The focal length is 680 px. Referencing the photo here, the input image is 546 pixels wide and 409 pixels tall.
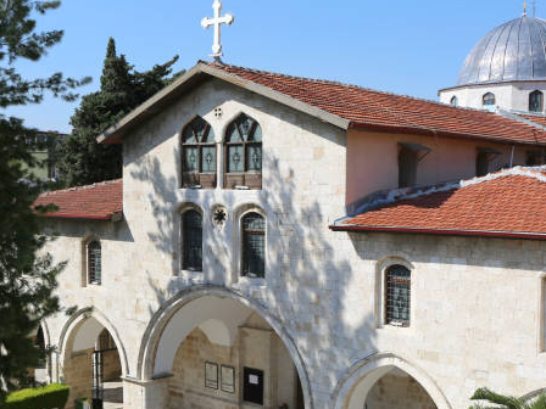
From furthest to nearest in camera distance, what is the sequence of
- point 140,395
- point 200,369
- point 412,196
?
point 200,369
point 140,395
point 412,196

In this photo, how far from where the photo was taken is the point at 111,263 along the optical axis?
18.5m

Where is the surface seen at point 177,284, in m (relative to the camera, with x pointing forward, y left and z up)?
(16.89, 2.40, -2.00)

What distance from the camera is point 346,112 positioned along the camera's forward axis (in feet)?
46.8

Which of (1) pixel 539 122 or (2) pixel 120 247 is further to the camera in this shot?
(1) pixel 539 122

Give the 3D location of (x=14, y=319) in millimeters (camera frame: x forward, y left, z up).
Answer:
(12078, 4680, -2080)

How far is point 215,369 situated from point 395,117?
32.2 feet

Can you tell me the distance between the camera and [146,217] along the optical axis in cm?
1749

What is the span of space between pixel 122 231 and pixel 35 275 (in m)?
4.40

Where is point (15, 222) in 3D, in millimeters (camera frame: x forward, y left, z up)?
(12464, 4789, -327)

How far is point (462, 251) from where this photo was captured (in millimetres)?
12399

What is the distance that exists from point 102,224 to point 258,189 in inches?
217

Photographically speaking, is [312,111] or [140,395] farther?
[140,395]

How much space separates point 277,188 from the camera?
49.1 feet

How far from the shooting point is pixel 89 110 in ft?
107

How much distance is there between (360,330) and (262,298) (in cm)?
257

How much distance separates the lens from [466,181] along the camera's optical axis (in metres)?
14.5

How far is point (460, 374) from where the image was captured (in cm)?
1240

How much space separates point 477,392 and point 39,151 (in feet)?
31.2

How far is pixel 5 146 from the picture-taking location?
12.9 meters

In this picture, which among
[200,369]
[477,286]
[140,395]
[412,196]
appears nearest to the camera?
[477,286]

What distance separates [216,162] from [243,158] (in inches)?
31.9

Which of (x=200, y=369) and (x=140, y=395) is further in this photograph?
(x=200, y=369)
